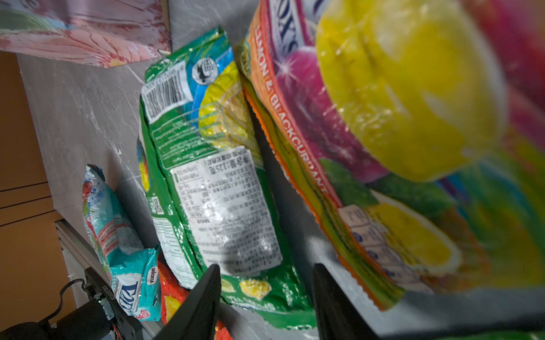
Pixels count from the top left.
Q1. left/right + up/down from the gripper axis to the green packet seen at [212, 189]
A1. Left by 2.7 cm / up by 3.7 cm.

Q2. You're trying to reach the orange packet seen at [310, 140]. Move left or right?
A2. Right.

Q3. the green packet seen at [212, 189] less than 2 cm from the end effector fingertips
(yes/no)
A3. No.

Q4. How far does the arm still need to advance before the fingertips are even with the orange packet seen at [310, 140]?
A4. Approximately 0.6 cm.

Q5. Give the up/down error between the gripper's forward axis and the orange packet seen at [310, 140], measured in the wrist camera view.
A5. Up by 6.4 cm.

